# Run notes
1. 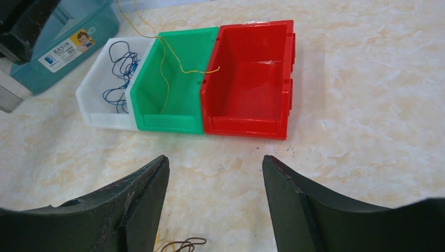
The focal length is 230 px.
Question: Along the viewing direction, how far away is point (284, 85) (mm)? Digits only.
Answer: 288

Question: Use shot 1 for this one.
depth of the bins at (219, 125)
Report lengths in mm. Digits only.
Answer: 330

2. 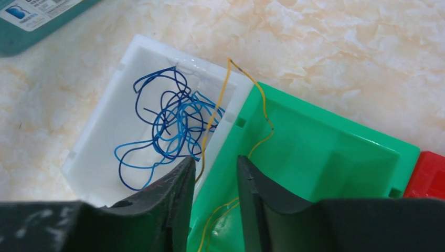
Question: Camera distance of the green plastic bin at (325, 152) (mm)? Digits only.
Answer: 227

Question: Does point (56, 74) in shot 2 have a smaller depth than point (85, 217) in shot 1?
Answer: No.

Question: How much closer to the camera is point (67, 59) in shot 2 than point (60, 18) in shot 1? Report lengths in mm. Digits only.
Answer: 406

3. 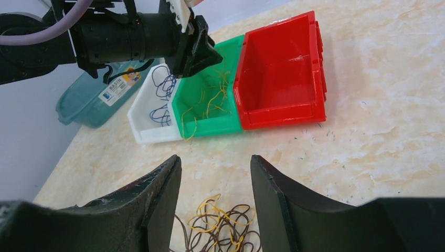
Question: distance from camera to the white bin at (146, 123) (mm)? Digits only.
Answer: 484

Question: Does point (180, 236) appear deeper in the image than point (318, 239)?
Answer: Yes.

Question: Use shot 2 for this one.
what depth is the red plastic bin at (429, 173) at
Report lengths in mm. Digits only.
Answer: 141

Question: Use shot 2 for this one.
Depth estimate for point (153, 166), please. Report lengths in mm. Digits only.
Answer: 250

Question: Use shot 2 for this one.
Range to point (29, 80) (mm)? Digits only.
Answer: 327

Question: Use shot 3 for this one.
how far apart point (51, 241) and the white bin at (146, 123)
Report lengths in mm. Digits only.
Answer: 464

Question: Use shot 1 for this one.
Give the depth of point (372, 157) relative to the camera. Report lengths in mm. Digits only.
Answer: 289

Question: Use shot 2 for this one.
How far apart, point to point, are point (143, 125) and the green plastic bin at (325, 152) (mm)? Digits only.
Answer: 190

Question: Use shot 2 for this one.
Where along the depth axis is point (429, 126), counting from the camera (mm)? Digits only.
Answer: 216

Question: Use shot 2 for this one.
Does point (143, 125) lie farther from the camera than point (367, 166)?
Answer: Yes.

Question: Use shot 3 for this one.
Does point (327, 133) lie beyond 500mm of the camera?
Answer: No.

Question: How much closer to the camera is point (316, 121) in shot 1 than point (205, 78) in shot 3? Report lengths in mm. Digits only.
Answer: 143

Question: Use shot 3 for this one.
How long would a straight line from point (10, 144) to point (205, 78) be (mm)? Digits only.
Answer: 594

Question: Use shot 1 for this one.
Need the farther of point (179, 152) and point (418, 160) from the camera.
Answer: point (179, 152)

